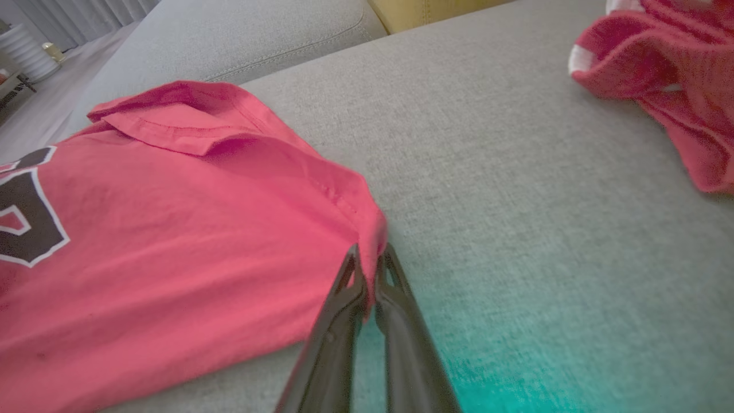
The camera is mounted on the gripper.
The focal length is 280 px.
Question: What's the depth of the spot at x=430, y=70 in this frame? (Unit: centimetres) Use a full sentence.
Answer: Looking through the camera, the spot at x=430, y=70 is about 18.8 cm away.

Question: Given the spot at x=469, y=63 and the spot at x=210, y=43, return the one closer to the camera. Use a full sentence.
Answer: When the spot at x=469, y=63 and the spot at x=210, y=43 are compared by distance to the camera, the closer is the spot at x=469, y=63.

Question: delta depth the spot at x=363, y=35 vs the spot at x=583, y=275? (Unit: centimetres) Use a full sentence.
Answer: In this image, the spot at x=363, y=35 is behind the spot at x=583, y=275 by roughly 31.2 cm.

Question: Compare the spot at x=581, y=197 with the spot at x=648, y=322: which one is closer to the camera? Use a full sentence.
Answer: The spot at x=581, y=197 and the spot at x=648, y=322 differ in depth, and the closer of them is the spot at x=648, y=322.

